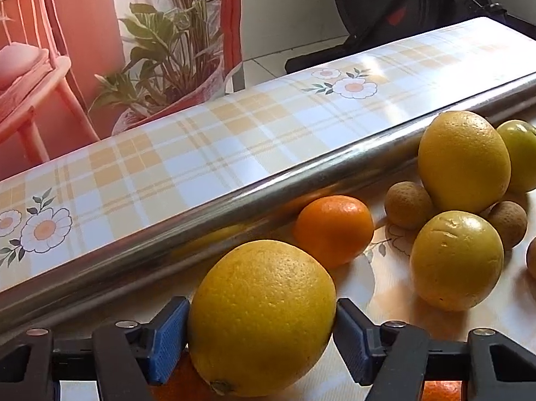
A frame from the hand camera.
Side to side, the width of the large yellow fruit @ 262,308 is about 0.047 meters.
For the large yellow fruit @ 262,308 versus the small orange @ 335,227, closer to the camera is the large yellow fruit.
